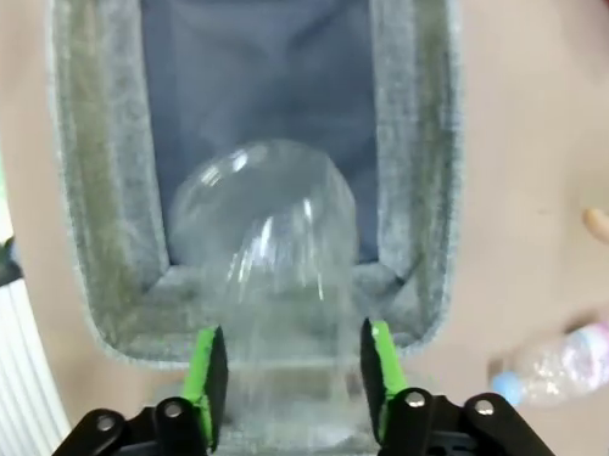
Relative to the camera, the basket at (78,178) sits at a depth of 24.2 centimetres.
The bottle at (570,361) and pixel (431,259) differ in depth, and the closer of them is pixel (431,259).
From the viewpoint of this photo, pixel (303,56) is 28.4 centimetres away.
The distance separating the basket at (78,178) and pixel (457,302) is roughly 28.8 centimetres.
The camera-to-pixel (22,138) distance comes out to 29.6 centimetres.
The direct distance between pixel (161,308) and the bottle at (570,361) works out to 34.3 centimetres.
